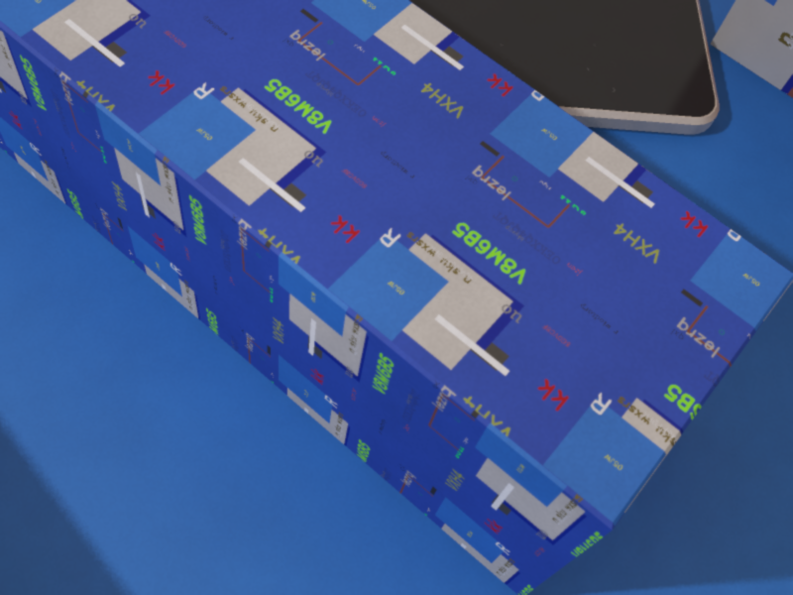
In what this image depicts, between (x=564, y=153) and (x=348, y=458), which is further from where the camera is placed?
(x=348, y=458)

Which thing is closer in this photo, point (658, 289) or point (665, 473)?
point (658, 289)

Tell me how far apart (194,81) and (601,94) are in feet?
0.483

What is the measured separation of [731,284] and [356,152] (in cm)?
8.4

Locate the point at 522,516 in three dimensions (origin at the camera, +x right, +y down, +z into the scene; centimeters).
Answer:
(2.6, 4.5, 19.4)

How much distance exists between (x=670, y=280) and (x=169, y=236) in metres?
0.117

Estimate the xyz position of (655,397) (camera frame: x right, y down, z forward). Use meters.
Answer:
(0.050, 0.019, 0.181)

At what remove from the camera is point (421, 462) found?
0.700 feet

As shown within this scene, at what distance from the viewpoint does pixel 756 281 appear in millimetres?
197

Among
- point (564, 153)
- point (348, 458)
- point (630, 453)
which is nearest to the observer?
point (630, 453)

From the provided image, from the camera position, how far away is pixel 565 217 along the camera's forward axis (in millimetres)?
198

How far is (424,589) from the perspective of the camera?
9.09 inches

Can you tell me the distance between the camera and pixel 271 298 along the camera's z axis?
0.207 meters

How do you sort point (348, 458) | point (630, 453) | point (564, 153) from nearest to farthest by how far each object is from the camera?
point (630, 453) < point (564, 153) < point (348, 458)

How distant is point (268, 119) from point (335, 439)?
8.9cm

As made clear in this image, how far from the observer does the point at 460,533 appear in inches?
9.03

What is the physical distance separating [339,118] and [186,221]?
4.1 centimetres

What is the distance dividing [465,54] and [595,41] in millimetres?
111

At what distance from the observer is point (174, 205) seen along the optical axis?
20.8cm

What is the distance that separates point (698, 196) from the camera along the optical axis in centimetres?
29.6

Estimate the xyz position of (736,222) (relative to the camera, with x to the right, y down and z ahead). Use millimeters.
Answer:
(107, -23, 293)

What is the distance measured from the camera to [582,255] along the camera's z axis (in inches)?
7.66
